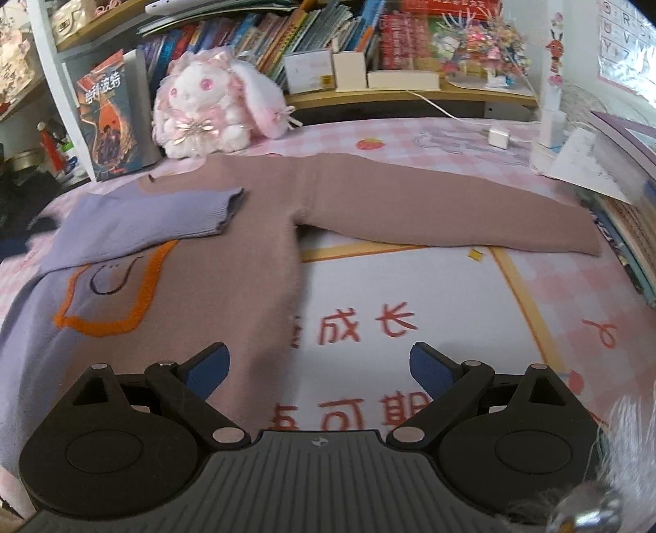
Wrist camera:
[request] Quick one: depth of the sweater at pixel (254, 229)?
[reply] Along the camera's viewing axis, the sweater at pixel (254, 229) is 11 inches out.
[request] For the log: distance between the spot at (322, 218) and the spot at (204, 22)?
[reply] The distance from the spot at (322, 218) to the spot at (204, 22) is 19 inches.
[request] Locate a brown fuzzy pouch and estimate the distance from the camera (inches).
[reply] I'd need a view that shows the brown fuzzy pouch, and this one doesn't.
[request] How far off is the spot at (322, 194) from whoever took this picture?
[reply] The spot at (322, 194) lies at roughly 12 inches from the camera.
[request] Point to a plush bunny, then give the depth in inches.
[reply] (213, 115), 15 inches
